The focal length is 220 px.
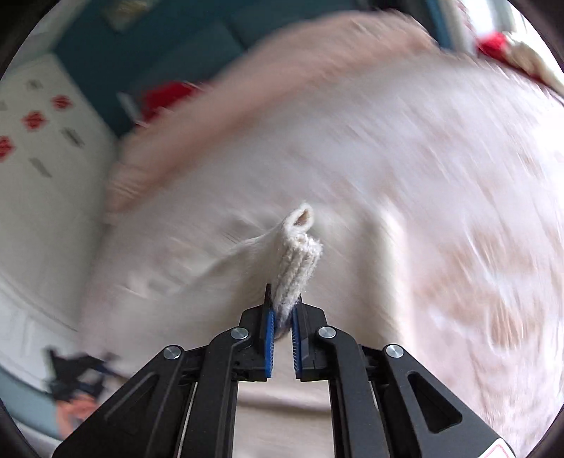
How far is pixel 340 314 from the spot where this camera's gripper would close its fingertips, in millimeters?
97

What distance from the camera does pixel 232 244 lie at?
1.131 feet

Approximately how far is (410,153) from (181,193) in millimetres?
590

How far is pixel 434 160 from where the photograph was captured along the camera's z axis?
0.854 ft

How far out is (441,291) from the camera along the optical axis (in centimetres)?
16.9

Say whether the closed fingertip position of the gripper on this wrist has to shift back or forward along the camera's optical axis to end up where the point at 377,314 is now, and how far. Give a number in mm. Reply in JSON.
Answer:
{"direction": "forward", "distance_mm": 50}

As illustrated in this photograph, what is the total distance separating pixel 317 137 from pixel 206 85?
98.9 centimetres

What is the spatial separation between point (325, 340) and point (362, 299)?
13.9 cm

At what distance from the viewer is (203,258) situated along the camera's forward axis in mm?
360

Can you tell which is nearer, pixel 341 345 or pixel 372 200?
pixel 341 345

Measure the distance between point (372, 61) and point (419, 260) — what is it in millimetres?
857

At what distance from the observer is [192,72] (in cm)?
107.3

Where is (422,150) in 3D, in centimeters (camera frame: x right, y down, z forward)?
(22.5, -14.0, 28.1)

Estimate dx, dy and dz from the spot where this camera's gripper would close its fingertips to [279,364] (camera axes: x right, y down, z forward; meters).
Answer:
(-0.004, 0.094, 0.069)

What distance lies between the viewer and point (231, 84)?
63.1 centimetres

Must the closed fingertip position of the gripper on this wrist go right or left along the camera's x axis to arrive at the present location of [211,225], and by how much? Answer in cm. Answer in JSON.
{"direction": "left", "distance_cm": 13.9}

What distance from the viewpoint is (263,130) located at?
0.586 meters

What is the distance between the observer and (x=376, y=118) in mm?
387

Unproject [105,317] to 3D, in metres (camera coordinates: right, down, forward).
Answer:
(-0.493, 0.221, 0.426)

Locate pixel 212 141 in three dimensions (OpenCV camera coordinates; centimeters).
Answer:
(-23.7, -32.3, 65.9)

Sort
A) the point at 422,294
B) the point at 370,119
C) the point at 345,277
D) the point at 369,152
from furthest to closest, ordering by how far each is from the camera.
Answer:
the point at 370,119
the point at 369,152
the point at 345,277
the point at 422,294

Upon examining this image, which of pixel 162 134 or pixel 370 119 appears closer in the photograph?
pixel 370 119

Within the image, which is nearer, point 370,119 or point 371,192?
point 371,192

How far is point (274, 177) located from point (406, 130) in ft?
0.893

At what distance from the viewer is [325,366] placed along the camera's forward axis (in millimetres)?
65

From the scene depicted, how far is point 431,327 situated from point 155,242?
0.577 metres

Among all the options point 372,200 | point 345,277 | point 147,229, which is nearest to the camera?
point 345,277
